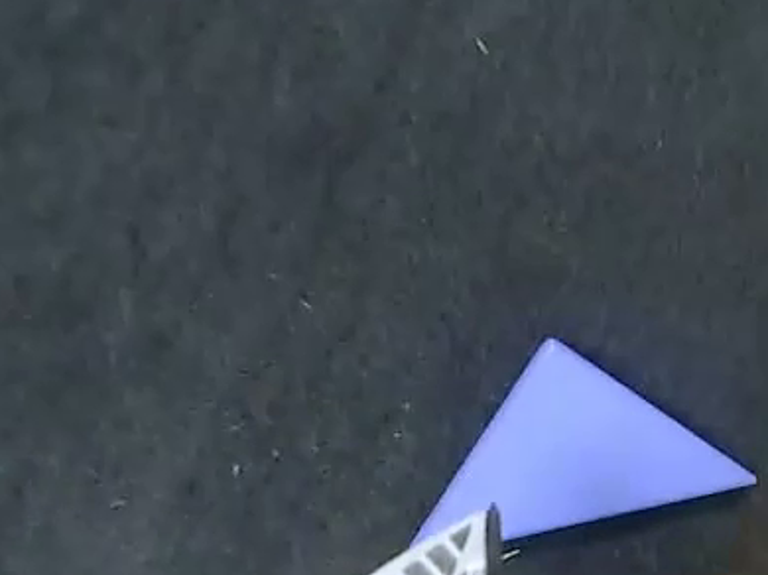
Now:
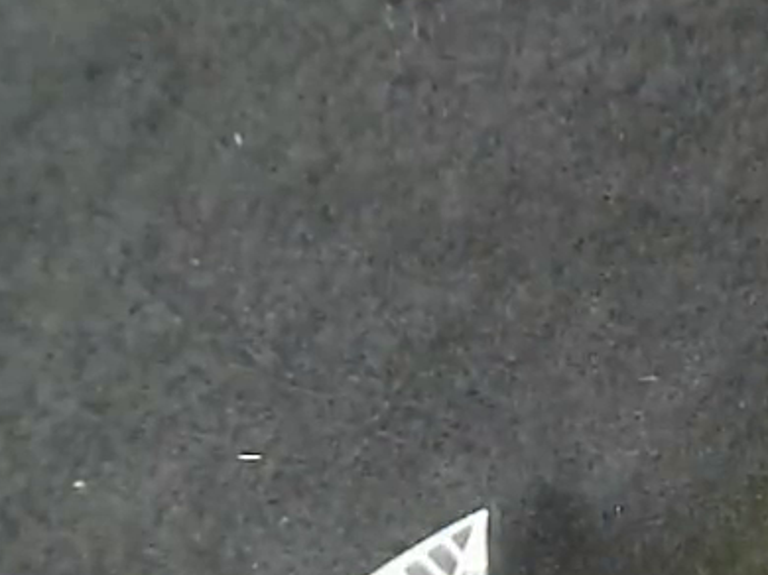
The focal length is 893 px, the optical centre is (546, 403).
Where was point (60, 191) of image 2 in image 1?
out of view
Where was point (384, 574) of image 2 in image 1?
on the gripper
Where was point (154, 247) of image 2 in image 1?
out of view
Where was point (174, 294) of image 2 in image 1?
out of view
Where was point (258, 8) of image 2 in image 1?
out of view
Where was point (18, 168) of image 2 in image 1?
out of view
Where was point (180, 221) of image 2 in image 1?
out of view
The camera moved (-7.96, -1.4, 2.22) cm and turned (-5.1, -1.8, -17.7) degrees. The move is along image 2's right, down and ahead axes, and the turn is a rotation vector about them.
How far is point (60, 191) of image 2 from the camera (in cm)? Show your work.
Match in image 1: out of view, so can't triangulate
Estimated depth ≈ 12.6 cm
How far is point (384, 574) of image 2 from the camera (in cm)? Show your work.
Match in image 1: it moves with the camera, so can't triangulate
Estimated depth ≈ 11.0 cm
